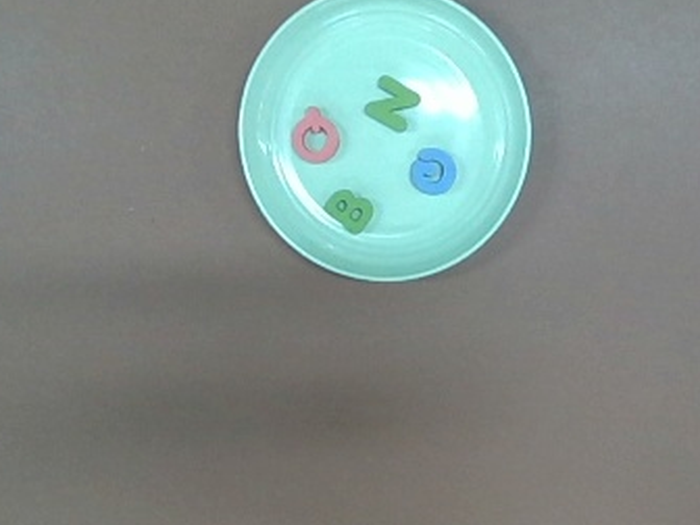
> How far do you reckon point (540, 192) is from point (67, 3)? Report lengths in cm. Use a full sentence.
The vector from point (540, 192) to point (67, 3) has a length of 35.7cm.
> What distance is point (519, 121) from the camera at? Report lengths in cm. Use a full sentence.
The image puts point (519, 121) at a depth of 54.4cm.
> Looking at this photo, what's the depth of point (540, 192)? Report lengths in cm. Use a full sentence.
Seen from the camera, point (540, 192) lies at a depth of 56.7cm.
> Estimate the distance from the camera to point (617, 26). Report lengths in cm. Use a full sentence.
From where the picture was taken, point (617, 26) is about 54.5cm away.
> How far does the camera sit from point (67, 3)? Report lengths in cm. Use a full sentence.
The z-distance from the camera to point (67, 3) is 59.6cm.
